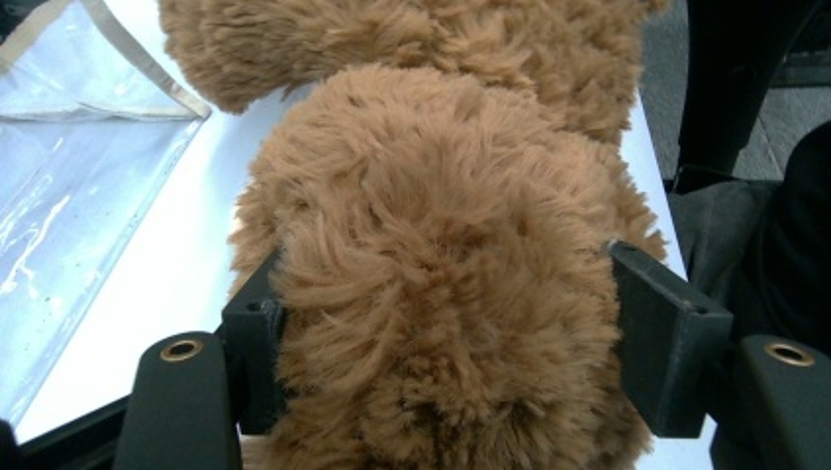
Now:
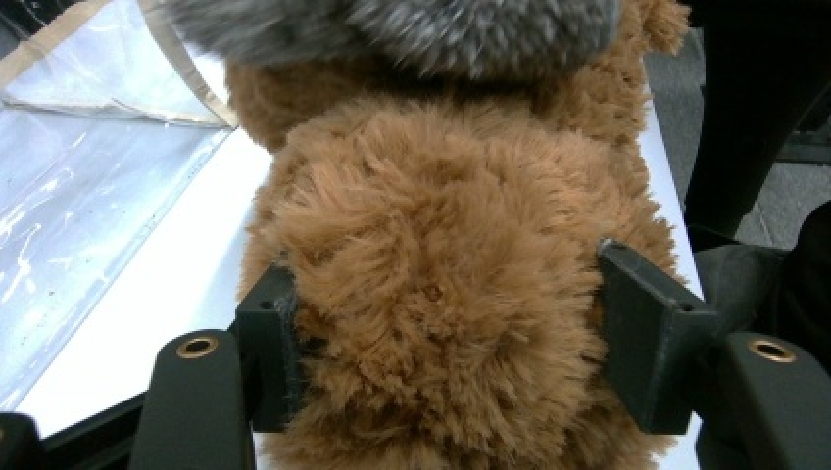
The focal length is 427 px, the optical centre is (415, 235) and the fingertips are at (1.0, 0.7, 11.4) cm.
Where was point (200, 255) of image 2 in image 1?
[185, 248]
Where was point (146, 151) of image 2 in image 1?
[122, 150]
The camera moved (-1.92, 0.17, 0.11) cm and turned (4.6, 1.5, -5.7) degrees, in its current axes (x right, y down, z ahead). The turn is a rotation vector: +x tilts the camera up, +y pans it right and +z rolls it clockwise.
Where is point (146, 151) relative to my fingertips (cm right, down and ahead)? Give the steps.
In image 1: (122, 150)
Lens distortion: small
Without the rotation = (122, 150) rotated by (-4.6, -1.5, 5.7) degrees = (118, 155)
Disparity in x = 118 - 146 = -28 px
Pixels from centre = 118 - 415 = -297 px
Depth = (focal length * move right - pixels from centre * move ahead) / disparity = (427 * (-1.92) - (-297) * 0.11) / (-28) = (-819.84 - (-32.67)) / (-28) = -787.17 / (-28) = 28.1 cm
Right of the camera ~ -17.9 cm
Down from the camera ~ -5.6 cm
Offset = (right, down, depth) - fingertips = (-17.9, -5.6, 28.1) - (1.0, 0.7, 11.4) = (-18.9, -6.3, 16.7) cm
Between the fingers? no
